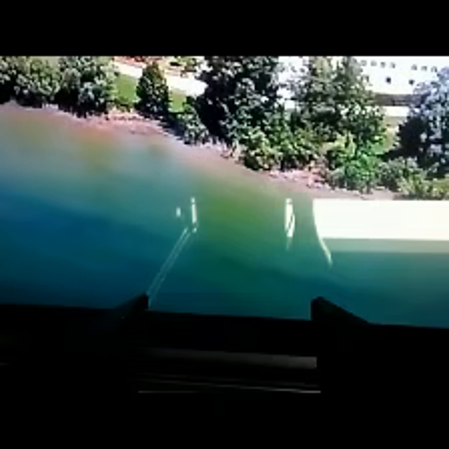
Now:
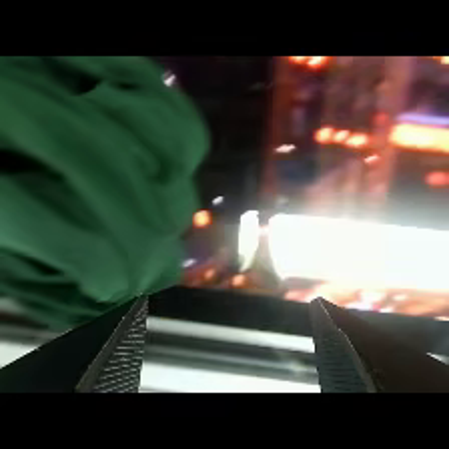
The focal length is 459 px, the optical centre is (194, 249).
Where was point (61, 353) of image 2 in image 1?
on the gripper
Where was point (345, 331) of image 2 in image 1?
on the gripper
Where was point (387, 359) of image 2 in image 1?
on the gripper
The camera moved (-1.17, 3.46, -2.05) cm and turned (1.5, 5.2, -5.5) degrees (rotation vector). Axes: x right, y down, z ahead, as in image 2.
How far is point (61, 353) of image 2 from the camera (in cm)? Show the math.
Same point in image 1: it moves with the camera, so can't triangulate
Depth ≈ 12.2 cm
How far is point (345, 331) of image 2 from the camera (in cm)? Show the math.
Same point in image 1: it moves with the camera, so can't triangulate
Depth ≈ 14.7 cm
